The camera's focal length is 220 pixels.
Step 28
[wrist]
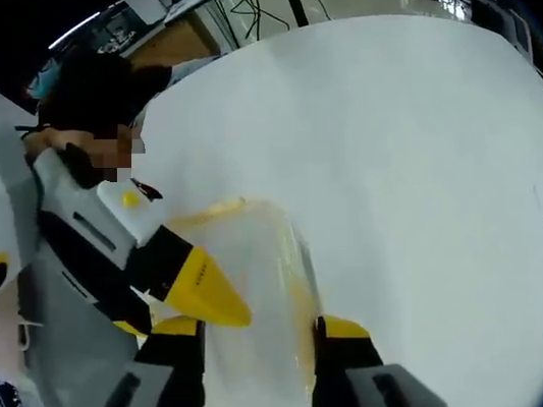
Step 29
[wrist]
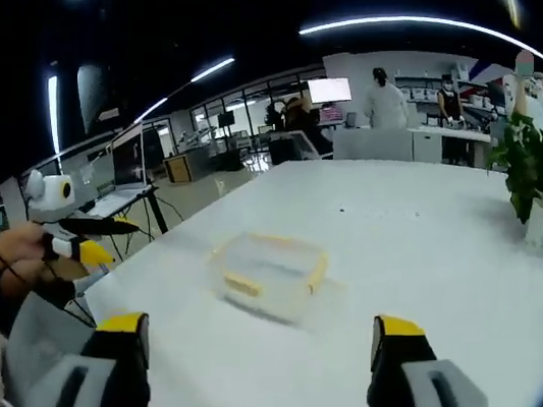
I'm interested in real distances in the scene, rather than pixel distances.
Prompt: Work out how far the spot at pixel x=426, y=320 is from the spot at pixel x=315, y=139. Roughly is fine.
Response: 89 in

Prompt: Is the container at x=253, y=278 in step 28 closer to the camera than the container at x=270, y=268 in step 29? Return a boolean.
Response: true

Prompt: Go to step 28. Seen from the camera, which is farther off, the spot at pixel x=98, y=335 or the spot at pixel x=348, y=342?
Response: the spot at pixel x=98, y=335

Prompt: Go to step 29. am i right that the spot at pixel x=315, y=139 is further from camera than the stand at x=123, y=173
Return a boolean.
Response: true

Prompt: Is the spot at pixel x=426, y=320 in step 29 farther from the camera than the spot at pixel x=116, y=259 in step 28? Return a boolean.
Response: true

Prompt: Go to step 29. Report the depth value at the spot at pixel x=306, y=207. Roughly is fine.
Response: 25 in

